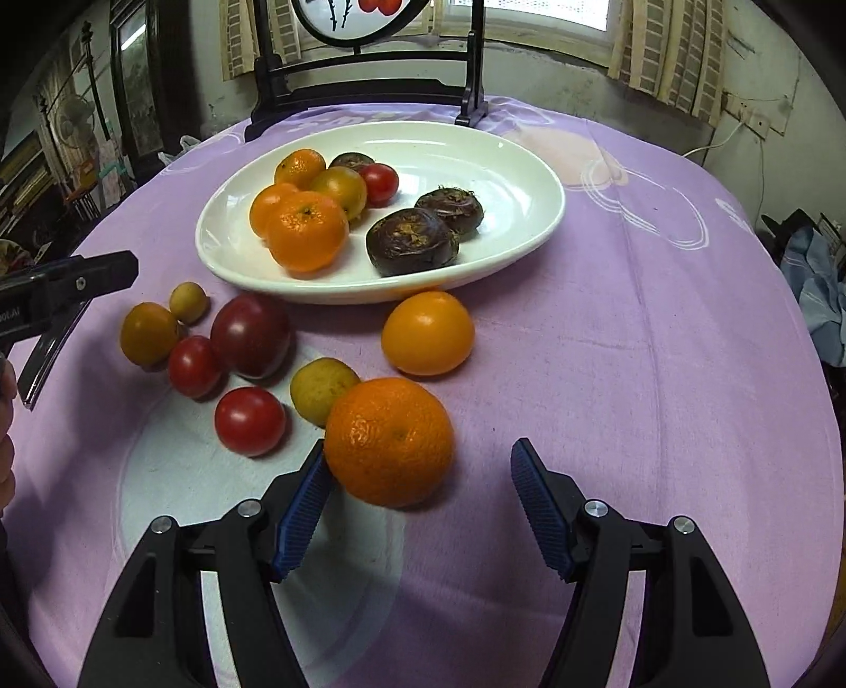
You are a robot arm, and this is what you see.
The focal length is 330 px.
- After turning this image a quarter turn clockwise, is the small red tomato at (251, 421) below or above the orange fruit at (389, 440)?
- Above.
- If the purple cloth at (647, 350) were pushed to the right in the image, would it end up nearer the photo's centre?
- No.
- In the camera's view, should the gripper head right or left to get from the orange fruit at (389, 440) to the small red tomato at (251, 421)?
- Left.
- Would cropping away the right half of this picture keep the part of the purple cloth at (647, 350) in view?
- No.
